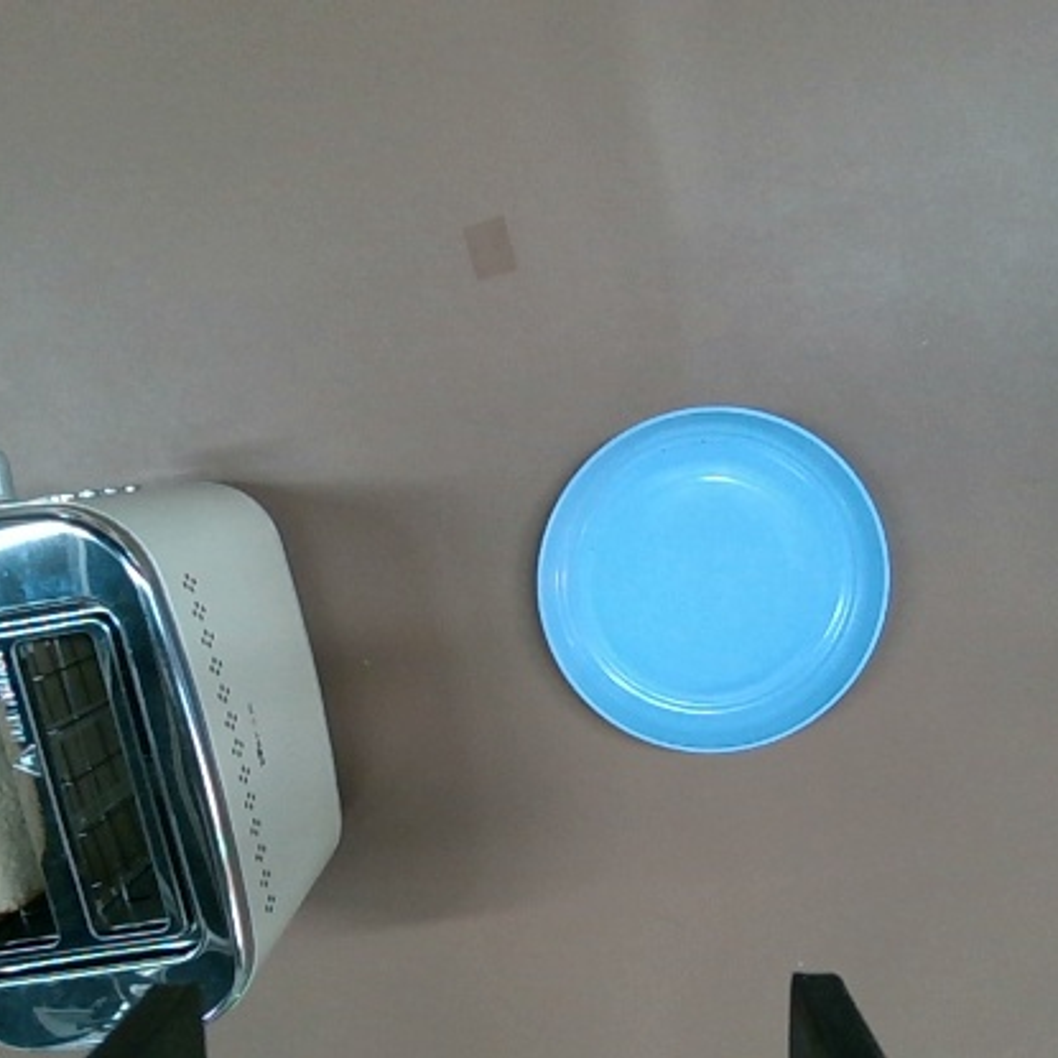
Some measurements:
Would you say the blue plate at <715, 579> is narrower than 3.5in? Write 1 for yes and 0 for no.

0

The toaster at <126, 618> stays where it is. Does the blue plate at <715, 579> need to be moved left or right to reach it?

Left

